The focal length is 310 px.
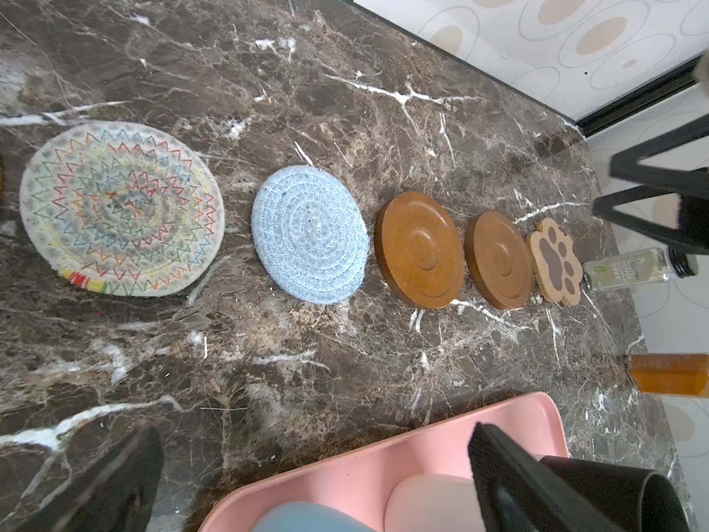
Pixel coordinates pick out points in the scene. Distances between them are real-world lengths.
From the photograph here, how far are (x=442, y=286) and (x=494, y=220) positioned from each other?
0.431ft

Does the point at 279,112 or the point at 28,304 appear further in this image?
the point at 279,112

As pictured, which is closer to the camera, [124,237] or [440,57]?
[124,237]

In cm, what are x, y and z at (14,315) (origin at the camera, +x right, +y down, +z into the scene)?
(-17.2, 2.4, 13.8)

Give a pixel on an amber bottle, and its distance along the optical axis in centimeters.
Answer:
[686,375], 47.8 centimeters

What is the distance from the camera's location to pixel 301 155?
266 millimetres

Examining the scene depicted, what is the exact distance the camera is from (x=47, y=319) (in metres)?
0.146

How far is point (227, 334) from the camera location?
0.649ft

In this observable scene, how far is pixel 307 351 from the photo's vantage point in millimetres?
229

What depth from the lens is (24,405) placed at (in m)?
0.135

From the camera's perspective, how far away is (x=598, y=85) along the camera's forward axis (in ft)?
2.054

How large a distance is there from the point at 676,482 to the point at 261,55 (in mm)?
782

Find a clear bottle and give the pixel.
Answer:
[633,269]

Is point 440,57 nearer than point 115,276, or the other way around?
point 115,276

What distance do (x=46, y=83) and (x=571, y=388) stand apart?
57.7 cm

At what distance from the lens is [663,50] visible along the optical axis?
57.1 centimetres

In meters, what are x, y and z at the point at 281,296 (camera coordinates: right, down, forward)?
(-0.054, 0.021, 0.225)

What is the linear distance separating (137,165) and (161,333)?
0.324 ft

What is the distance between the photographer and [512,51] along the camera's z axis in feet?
1.714
